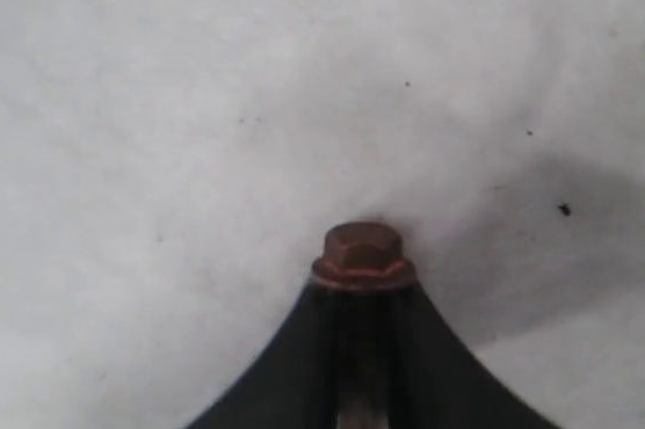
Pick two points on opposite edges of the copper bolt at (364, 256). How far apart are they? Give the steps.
True size ≈ 1.8 cm
Edge pixels: (320, 256), (406, 256)
Size in pixels = 406 - 320 = 86 px
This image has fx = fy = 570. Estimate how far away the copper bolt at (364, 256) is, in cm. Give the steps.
Depth = focal length * true size / size in pixels = 570 * 1.8 / 86 = 11.9 cm
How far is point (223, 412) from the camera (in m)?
0.071
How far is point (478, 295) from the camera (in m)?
0.128
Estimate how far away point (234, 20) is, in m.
0.123
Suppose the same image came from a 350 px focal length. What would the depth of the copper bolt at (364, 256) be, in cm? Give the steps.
Depth = focal length * true size / size in pixels = 350 * 1.8 / 86 = 7.3 cm
